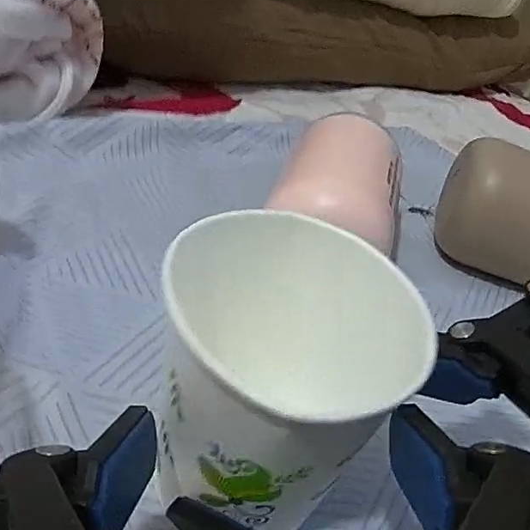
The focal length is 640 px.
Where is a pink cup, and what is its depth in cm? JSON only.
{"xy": [342, 175], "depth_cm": 27.7}
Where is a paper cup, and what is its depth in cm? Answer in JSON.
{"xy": [303, 334], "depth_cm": 17.6}
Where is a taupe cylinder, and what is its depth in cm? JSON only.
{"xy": [518, 218], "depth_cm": 32.8}
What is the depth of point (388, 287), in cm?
16.8
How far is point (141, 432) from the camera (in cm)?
13.0
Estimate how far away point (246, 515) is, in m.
0.16
